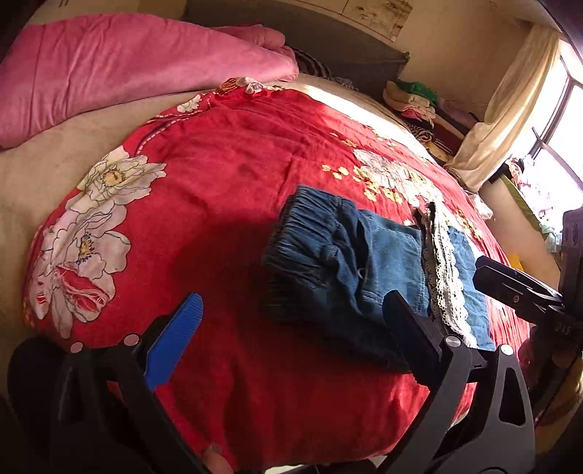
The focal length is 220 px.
### Could you estimate how far the spot at <320, 349> is from the camera?
0.153m

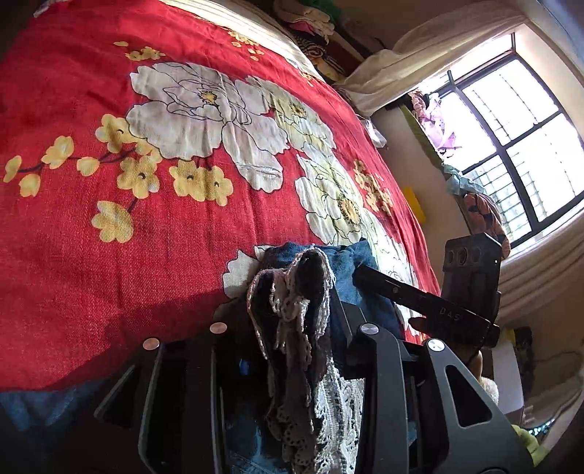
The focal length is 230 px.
### Could you estimate how far the spot at <238, 49> is from the camera?
0.282m

